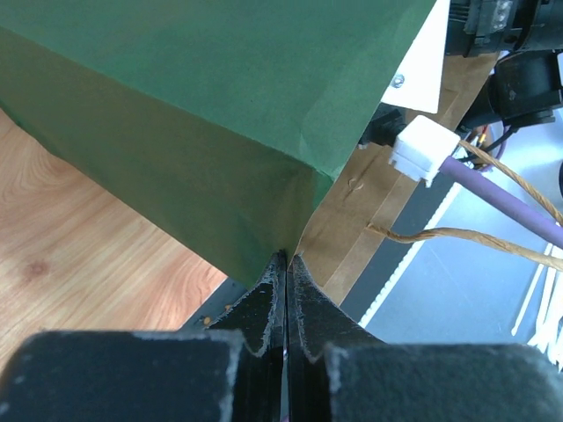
Question: I'd like the distance from the camera to the point at <336, 322>. Give it in centimetres.
Answer: 8.1 cm

Question: Which has the larger depth value, the point at <254, 57> or the point at <383, 141>?
Answer: the point at <383, 141>

Question: Determine the distance from the point at <336, 322> to the point at <383, 141>. Give it in centimetres.
Answer: 8.8 cm

Question: Give me the depth of the point at <193, 161>. Give it in centimetres.
Answer: 13.2 cm

Question: Which is the far one, the point at <237, 197> or the point at <193, 291>?
Answer: the point at <193, 291>

